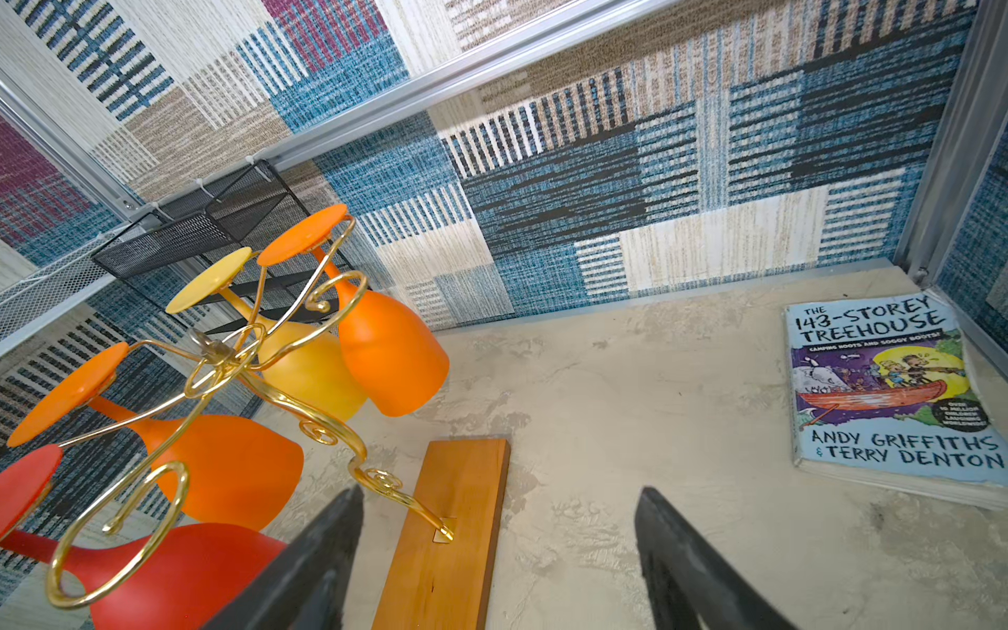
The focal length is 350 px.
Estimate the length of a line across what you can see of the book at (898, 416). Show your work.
Real size ≈ 19.6 cm
Edges: (892, 297), (903, 490)
Size in pixels = √((903 − 892)² + (490 − 297)²) = 193 px
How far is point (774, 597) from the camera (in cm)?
29.3
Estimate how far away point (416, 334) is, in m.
0.32
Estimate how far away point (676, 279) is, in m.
0.57
